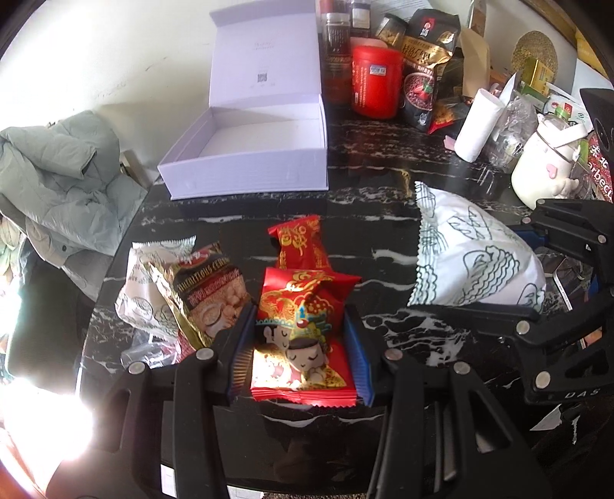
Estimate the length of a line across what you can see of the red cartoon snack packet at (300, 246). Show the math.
Real size ≈ 4.0 cm
Opposite edges: (279, 251), (321, 242)
Apparent size = sqrt((321 - 279)^2 + (251 - 242)^2) = 43 px
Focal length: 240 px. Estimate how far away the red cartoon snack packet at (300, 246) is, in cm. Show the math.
Depth = focal length * real size / apparent size = 240 * 4.0 / 43 = 22.3 cm
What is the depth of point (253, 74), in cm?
36.8
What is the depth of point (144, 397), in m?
0.050
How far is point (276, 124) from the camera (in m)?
0.414
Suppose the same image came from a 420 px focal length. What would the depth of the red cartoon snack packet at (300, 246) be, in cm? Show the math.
Depth = focal length * real size / apparent size = 420 * 4.0 / 43 = 39.1 cm
